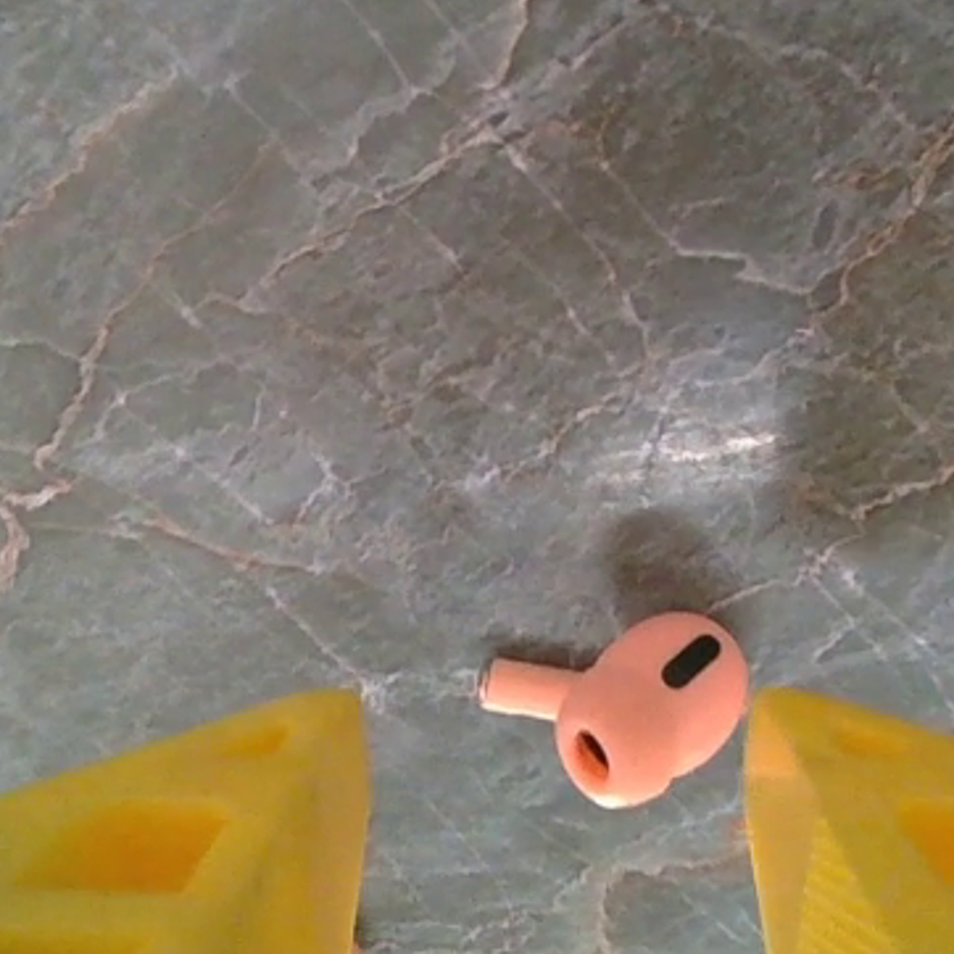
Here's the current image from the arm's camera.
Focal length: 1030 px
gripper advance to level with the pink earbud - 1.1 cm
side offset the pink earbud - right by 0.9 cm
